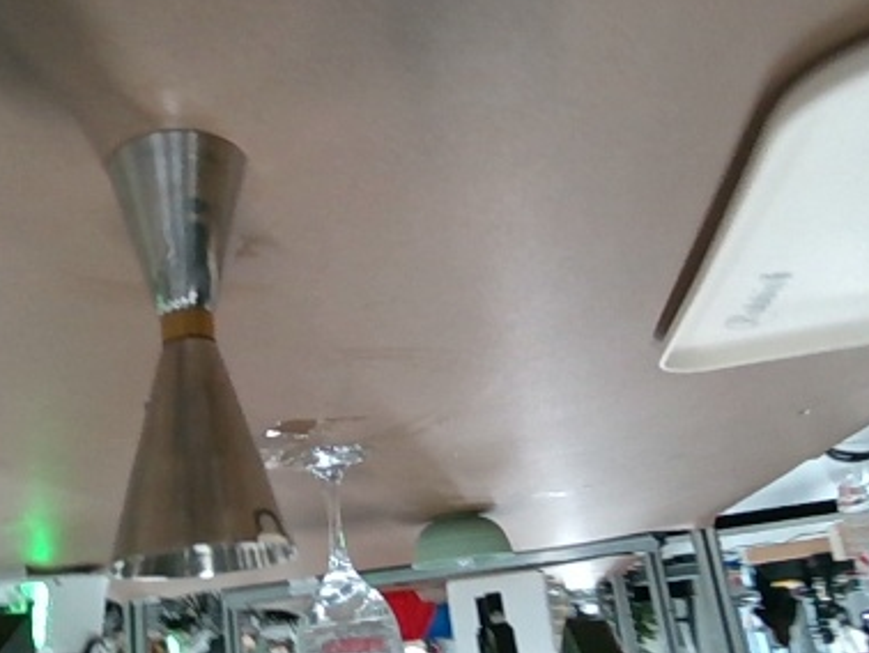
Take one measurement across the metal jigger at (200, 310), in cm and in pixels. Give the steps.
True span ≈ 11.9 cm
Endpoints: (198, 131), (203, 575)
Span in the image = sqrt((203 - 198)^2 + (575 - 131)^2) = 444 px
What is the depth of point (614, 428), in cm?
72.4
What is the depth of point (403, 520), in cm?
112.3
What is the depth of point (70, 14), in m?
0.195
